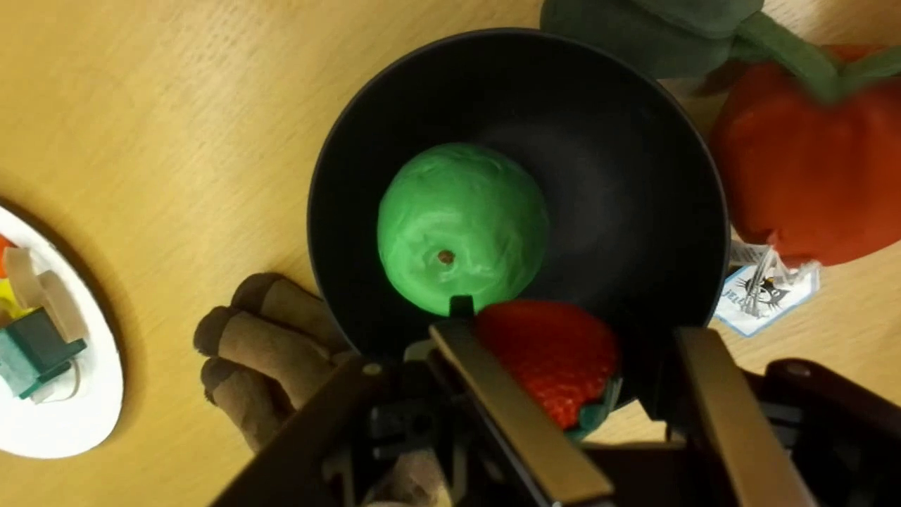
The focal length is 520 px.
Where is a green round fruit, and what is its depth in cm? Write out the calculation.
Position in the image: (461, 210)
Endpoints: (377, 239), (546, 215)
Size in pixels = sqrt((546 - 377)**2 + (239 - 215)**2) = 171 px
True size ~ 7.4 cm
Depth = focal length * true size / size in pixels = 520 * 7.4 / 171 = 22.5 cm
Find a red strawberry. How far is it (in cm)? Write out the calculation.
Position in the image: (552, 343)
Endpoints: (512, 300), (600, 394)
Size in pixels = sqrt((600 - 512)**2 + (394 - 300)**2) = 129 px
True size ~ 3.5 cm
Depth = focal length * true size / size in pixels = 520 * 3.5 / 129 = 14.1 cm
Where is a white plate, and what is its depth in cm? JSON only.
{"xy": [51, 428], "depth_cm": 42.0}
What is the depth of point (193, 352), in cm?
36.5
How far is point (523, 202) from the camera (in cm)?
21.5
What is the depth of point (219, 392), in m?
0.311
